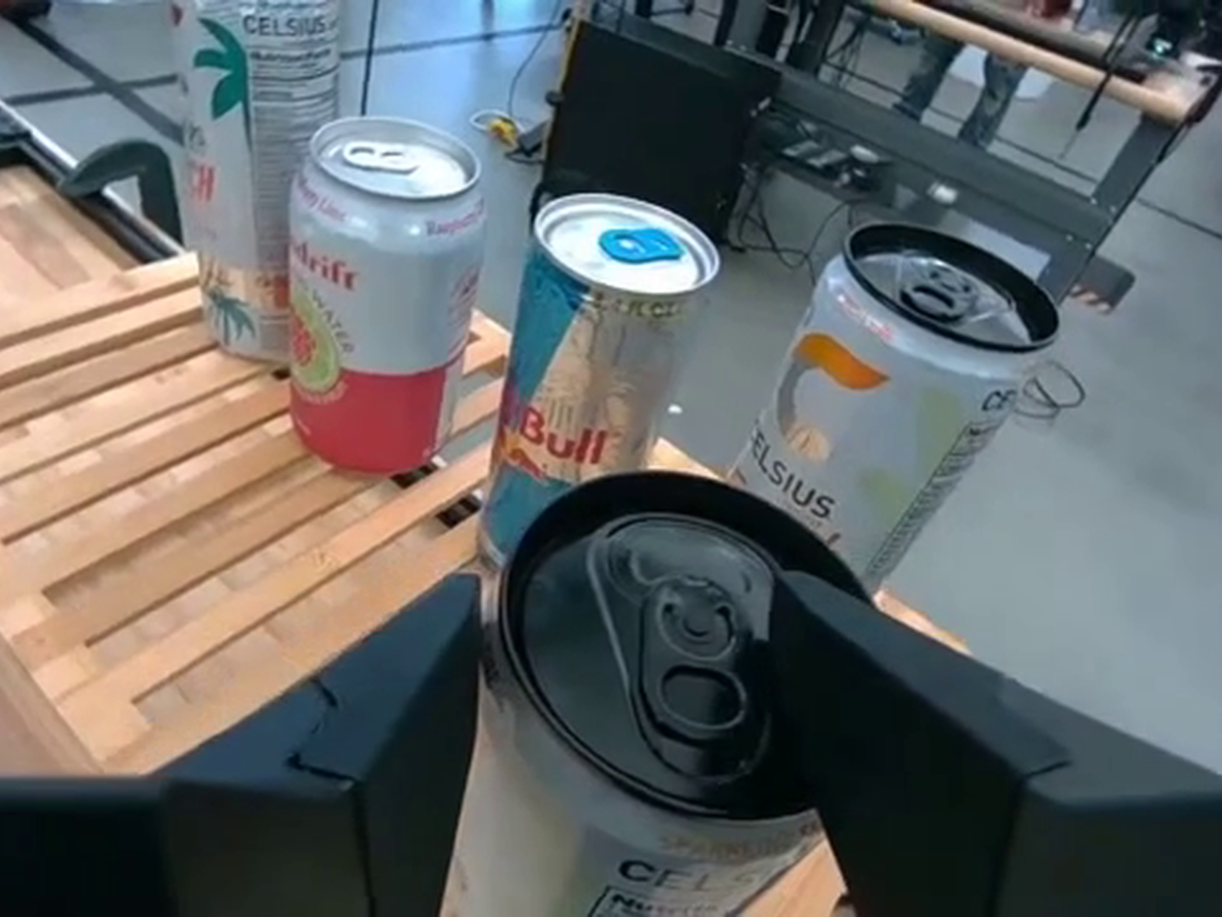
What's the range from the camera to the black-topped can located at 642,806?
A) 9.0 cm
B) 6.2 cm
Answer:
A) 9.0 cm
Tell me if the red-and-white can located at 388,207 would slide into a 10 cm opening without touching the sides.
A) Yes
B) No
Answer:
A) Yes
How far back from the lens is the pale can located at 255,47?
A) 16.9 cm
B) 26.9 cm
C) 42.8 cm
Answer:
B) 26.9 cm
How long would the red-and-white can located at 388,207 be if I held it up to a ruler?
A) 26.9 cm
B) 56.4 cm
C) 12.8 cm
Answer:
C) 12.8 cm
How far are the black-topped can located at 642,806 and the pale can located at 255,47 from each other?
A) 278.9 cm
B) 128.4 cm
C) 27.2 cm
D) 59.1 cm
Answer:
C) 27.2 cm
